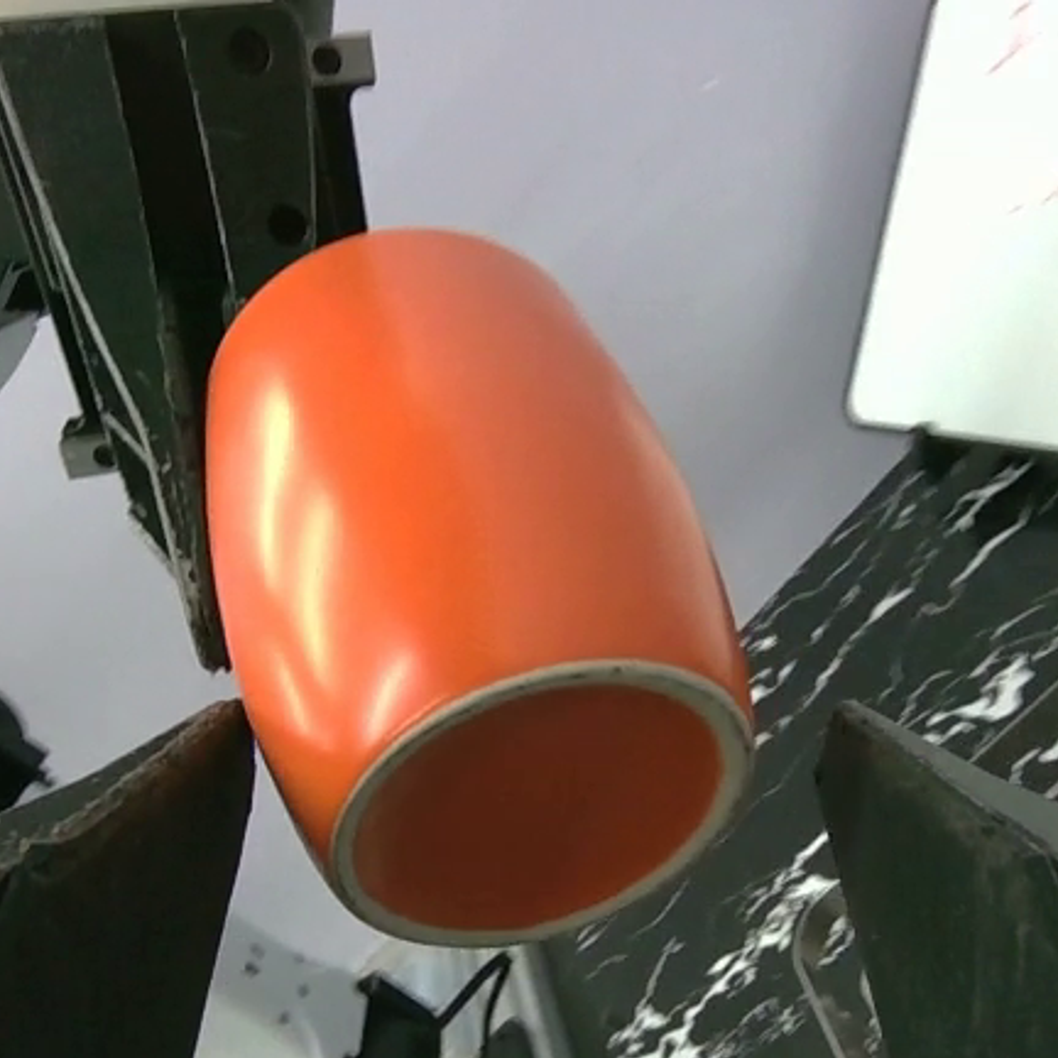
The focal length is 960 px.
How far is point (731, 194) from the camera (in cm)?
67.6
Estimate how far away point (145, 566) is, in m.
0.675
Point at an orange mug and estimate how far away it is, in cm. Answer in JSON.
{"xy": [486, 655], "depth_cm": 10.3}
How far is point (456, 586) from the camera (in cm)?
10.8
